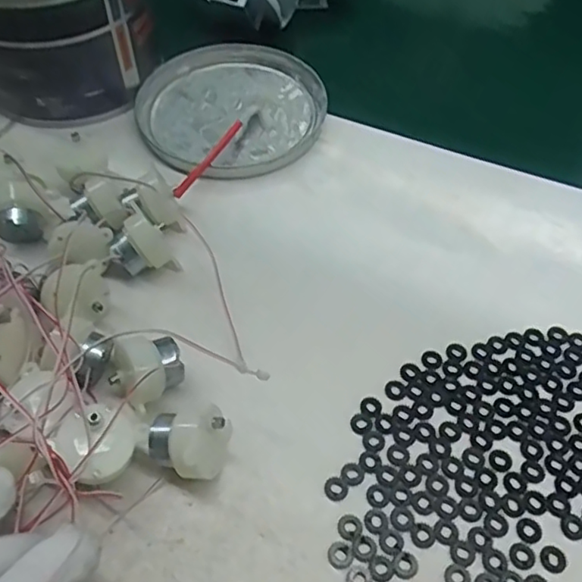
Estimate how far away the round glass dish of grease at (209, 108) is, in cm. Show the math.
Edge pixels: (133, 108), (326, 108)
Physical size ≈ 13.8 cm
Apparent size = 326 - 133 = 193 px
Focal length ≈ 600 px
Depth = focal length * physical size / apparent size = 600 * 13.8 / 193 = 42.9 cm
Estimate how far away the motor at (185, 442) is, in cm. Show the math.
Edge pixels: (147, 436), (231, 436)
Physical size ≈ 3.7 cm
Apparent size = 231 - 147 = 84 px
Depth = focal length * physical size / apparent size = 600 * 3.7 / 84 = 26.4 cm
